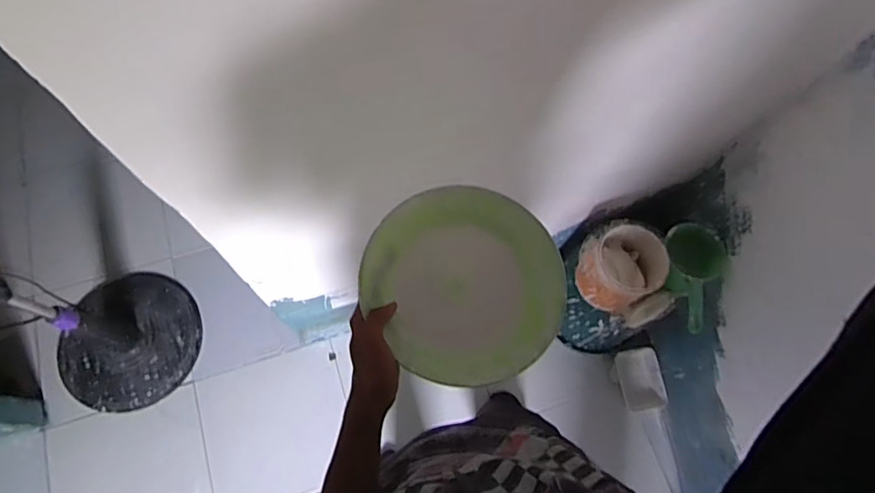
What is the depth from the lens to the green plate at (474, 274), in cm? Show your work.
Edge pixels: (358, 285), (566, 285)
Real size parallel to the image plane: about 22.5 cm
Size in the image = 566 - 358 = 208 px
Focal length: about 510 px
Distance from the camera = focal length * real size / size in the image = 510 * 22.5 / 208 = 55.2 cm
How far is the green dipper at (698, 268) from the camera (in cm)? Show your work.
Edge pixels: (694, 222), (698, 333)
Real size parallel to the image plane: about 25.7 cm
Size in the image = sqrt((698 - 694)^2 + (333 - 222)^2) = 111 px
Distance from the camera = focal length * real size / size in the image = 510 * 25.7 / 111 = 118.1 cm
